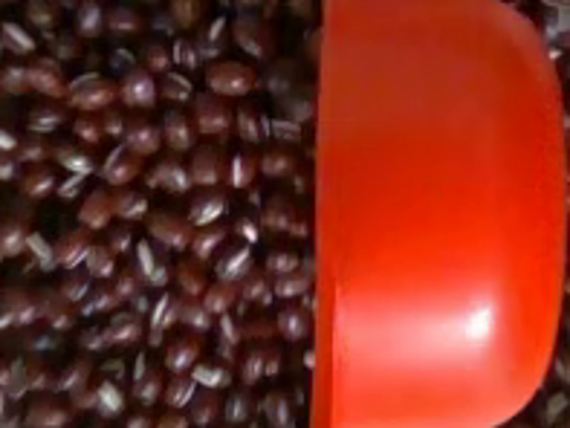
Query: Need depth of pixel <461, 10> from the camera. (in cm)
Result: Relative to the camera, pixel <461, 10> sits at a depth of 14.1 cm.
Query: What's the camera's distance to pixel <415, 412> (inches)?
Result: Seen from the camera, pixel <415, 412> lies at a depth of 5.2 in.
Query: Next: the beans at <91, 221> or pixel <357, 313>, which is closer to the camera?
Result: Comparing the beans at <91, 221> with pixel <357, 313>, the nearer to the camera is pixel <357, 313>.
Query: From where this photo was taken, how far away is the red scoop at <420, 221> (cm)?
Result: The camera is separated from the red scoop at <420, 221> by 12.8 cm.
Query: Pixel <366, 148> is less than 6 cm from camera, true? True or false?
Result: False.
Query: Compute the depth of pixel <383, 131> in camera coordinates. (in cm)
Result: From the lens, pixel <383, 131> is about 13.2 cm away.
